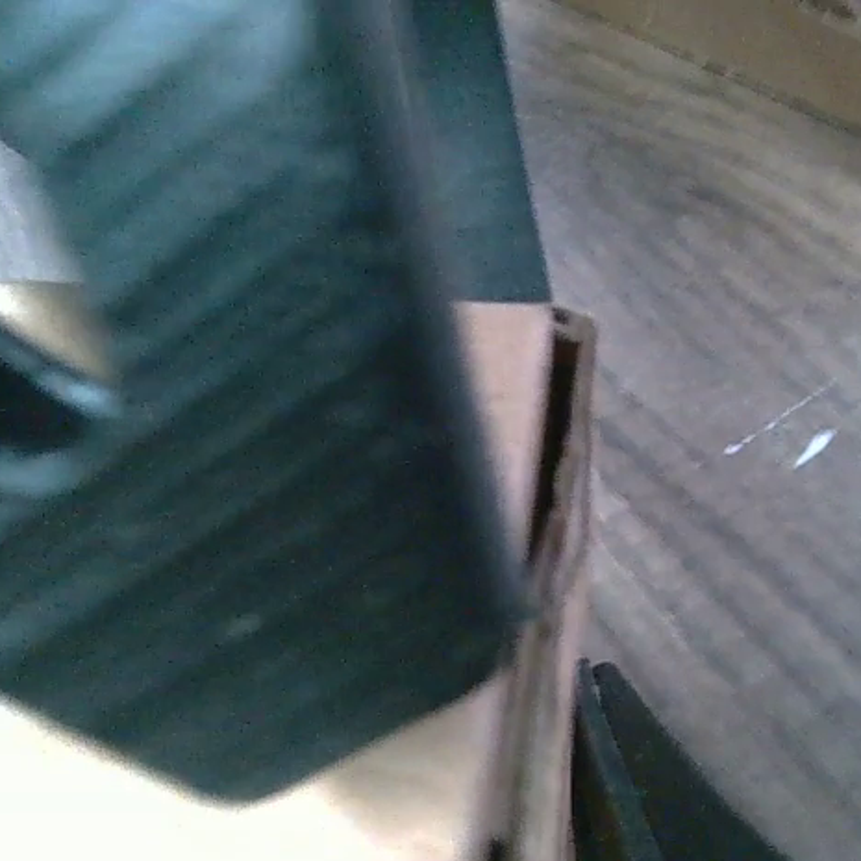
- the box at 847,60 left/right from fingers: 0.09 meters to the right
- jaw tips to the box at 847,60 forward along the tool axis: 0.15 meters
